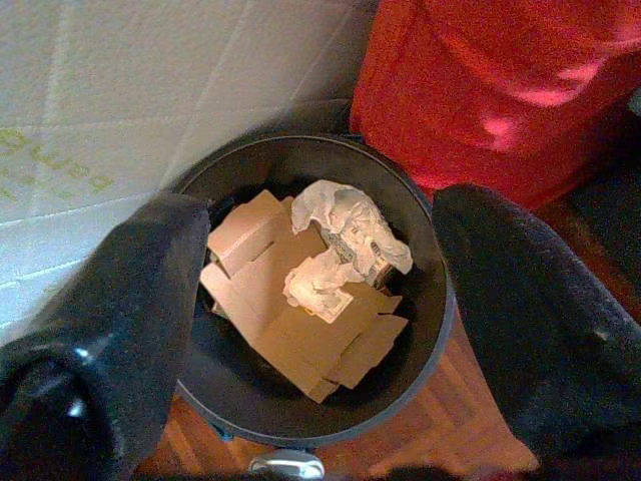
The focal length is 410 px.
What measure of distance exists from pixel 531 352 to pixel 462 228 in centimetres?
3.1

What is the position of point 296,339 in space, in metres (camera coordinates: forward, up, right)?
(0.471, -0.121, -0.028)

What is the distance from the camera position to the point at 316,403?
1.336 ft

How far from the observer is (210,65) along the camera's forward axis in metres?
0.272

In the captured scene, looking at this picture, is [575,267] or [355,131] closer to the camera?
[575,267]

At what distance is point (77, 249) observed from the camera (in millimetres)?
377

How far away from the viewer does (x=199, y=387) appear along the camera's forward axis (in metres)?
0.375

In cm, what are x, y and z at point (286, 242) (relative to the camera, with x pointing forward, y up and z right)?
(47.9, -0.8, -4.0)

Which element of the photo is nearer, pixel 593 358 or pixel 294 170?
pixel 593 358

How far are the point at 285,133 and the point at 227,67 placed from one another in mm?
112

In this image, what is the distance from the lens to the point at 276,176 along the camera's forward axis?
0.446 m

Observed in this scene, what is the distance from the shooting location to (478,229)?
0.081 m

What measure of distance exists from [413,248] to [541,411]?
0.363 metres

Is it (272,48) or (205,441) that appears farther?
(205,441)

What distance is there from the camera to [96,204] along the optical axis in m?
0.333

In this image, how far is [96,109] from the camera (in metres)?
0.242

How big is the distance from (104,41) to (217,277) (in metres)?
0.267
